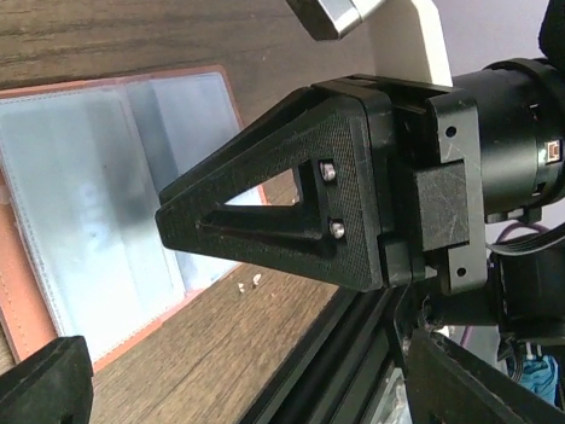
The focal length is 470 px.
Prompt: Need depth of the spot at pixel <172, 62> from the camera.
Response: ~230 mm

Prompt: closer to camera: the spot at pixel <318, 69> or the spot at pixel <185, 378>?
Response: The spot at pixel <185, 378>

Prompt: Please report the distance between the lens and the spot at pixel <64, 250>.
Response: ~159 mm

